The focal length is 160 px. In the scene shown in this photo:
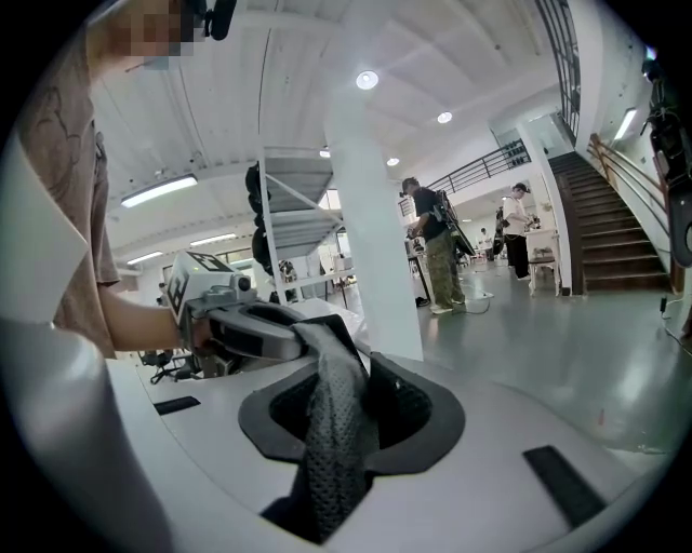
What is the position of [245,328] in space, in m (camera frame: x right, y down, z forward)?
(-0.090, 0.045, 0.120)

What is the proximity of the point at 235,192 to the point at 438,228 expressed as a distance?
3354mm

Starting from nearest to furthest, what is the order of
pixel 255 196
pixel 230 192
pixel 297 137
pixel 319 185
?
pixel 255 196 → pixel 319 185 → pixel 297 137 → pixel 230 192

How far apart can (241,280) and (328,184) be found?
1.455 meters

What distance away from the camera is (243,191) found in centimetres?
249.7

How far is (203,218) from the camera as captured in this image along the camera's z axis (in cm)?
285.5

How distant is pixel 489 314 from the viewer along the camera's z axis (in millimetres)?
1333

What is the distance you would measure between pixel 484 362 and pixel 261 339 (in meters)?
1.220

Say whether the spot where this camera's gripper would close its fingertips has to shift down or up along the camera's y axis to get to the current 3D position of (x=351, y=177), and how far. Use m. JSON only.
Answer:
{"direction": "up", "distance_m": 0.583}

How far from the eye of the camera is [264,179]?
762 mm

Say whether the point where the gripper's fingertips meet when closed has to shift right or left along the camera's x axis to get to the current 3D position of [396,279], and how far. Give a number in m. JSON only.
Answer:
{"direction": "right", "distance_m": 0.244}

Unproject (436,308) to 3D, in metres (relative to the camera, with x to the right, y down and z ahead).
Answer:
(0.998, 0.395, 1.799)

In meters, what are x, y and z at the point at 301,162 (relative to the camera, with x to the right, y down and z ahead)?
(-0.355, -0.783, 0.970)

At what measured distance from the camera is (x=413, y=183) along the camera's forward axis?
173.9cm

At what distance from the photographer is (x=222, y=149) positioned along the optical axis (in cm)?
140.1

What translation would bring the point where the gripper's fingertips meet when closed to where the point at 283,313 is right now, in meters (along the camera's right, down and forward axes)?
(-0.079, -0.005, 0.085)

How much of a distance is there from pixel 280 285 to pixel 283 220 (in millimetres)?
428

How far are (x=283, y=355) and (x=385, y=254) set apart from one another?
0.782 m

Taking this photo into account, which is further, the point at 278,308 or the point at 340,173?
the point at 340,173

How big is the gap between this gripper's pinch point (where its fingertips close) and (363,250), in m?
0.754

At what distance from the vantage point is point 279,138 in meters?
1.580

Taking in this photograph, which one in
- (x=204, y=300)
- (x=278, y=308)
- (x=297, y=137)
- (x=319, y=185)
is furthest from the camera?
(x=297, y=137)

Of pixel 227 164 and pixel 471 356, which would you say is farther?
pixel 227 164

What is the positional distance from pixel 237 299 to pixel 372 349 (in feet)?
3.103

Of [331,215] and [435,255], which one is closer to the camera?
[331,215]

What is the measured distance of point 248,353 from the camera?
0.387 ft

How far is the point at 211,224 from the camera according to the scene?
311.4 centimetres
